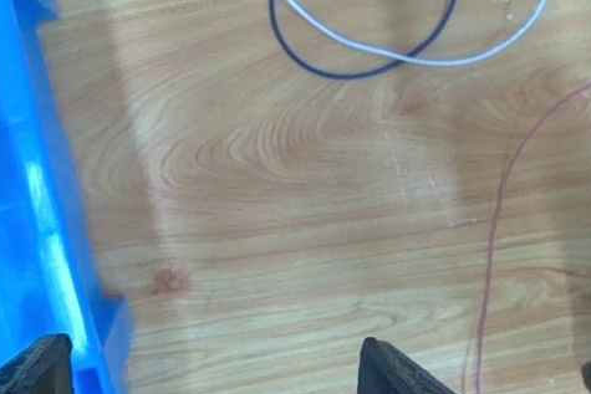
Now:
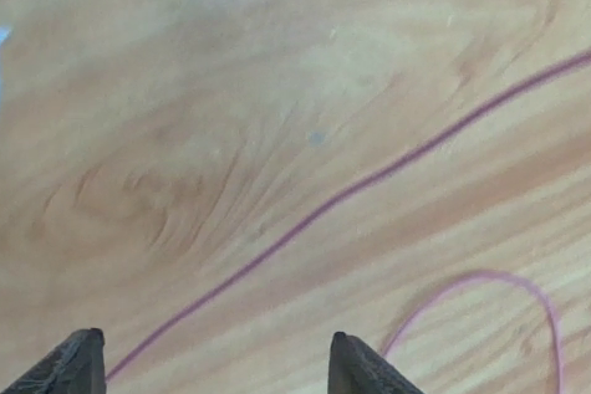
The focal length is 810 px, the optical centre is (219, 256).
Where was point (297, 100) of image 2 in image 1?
out of view
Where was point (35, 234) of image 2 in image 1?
[519, 94]
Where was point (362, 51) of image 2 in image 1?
out of view
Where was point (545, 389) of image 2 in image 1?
out of view
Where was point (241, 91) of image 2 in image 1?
out of view
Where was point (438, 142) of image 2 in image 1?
out of view
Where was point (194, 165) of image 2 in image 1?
out of view
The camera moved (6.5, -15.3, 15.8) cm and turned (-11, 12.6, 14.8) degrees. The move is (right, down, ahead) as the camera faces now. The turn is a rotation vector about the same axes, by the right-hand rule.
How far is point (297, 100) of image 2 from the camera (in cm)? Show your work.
Same point in image 1: out of view, so can't triangulate
Estimated depth ≈ 19.5 cm
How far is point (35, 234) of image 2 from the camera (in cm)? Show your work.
Same point in image 1: (519, 94)
Lens distortion: small
With the camera's turn undone = (519, 94) rotated by (11, -12.6, -14.8) degrees = (272, -114)
Disparity in y = -114 − 234 = -348 px
Pixels from centre = -114 − 256 = -370 px
Depth = (focal length × move down − pixels from centre × move ahead) ÷ disparity = (810 × (-15.3) − (-370) × 15.8) ÷ (-348) = (-12393 − (-5846)) ÷ (-348) = -6547 ÷ (-348) = 18.8 cm
